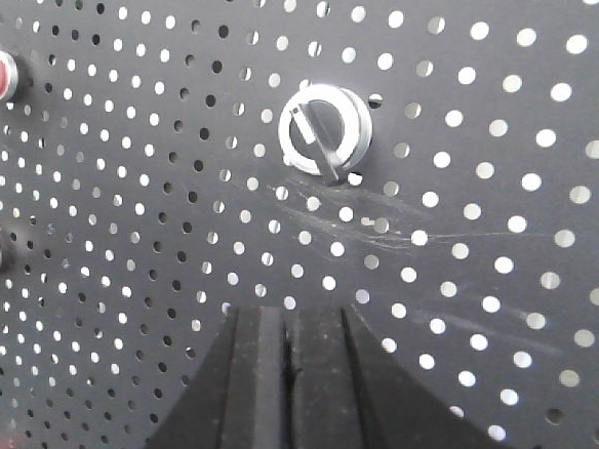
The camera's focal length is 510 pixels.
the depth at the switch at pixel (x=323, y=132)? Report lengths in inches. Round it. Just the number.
8

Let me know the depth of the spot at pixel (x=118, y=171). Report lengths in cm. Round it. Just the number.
28

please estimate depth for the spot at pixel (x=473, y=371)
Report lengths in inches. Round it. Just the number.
8

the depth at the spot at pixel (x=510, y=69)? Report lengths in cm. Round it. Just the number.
19

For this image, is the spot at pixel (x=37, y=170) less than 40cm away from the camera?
Yes

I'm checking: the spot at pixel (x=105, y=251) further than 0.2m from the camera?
Yes

